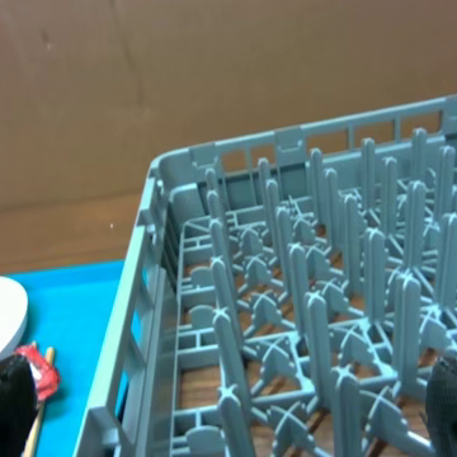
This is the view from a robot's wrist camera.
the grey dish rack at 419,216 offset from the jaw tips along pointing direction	0.232 metres
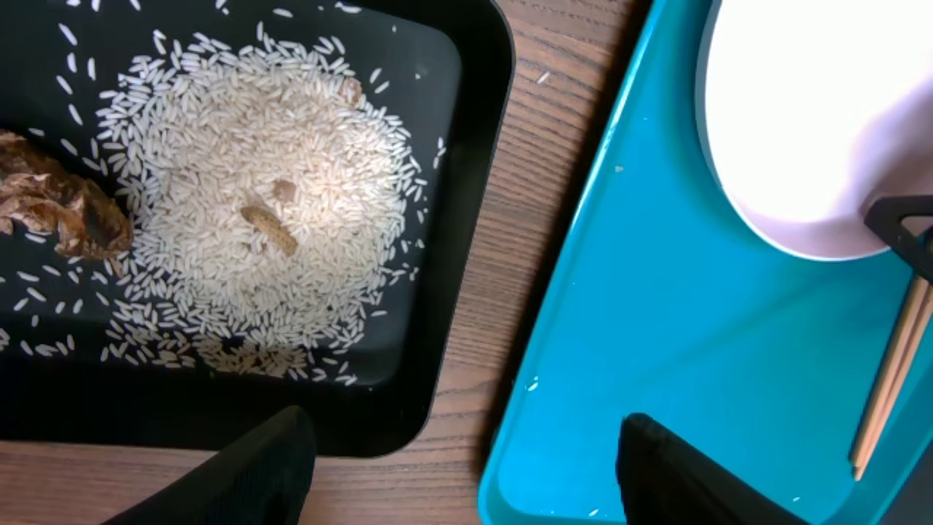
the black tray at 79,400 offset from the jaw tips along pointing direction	0.078 metres
